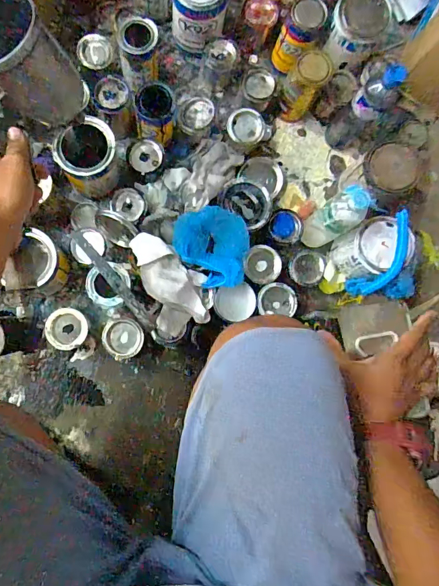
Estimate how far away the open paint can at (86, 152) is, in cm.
72.0
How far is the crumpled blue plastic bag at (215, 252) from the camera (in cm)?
69.7
